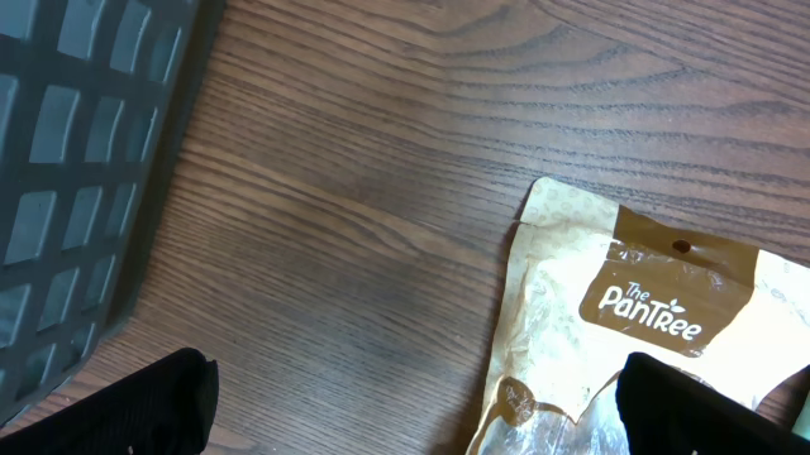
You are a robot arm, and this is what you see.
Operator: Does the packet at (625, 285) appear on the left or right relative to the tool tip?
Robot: Right.
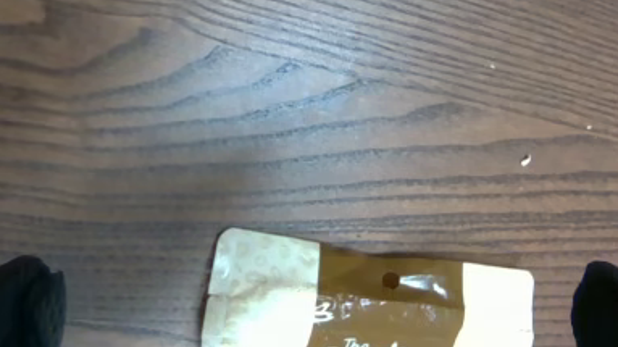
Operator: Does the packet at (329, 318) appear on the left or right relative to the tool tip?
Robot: Right.
